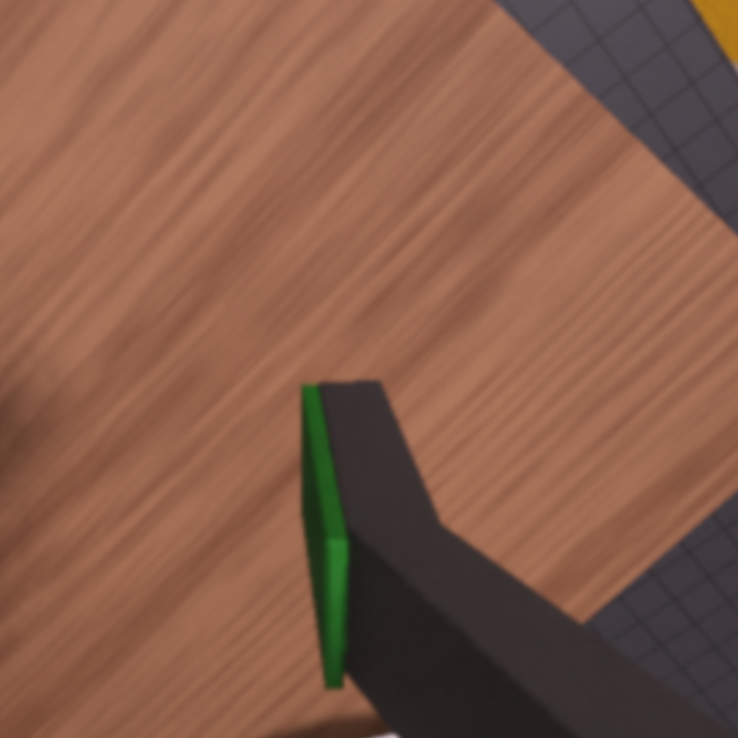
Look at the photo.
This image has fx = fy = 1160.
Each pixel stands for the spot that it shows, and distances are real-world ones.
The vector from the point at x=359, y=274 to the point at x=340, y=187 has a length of 22 mm.
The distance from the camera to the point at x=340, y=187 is 255 mm.
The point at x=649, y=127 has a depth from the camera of 264 mm.
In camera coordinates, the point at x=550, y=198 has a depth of 266 mm.
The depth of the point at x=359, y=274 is 266 mm.
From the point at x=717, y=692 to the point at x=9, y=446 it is 209 mm.
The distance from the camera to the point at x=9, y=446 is 271 mm.
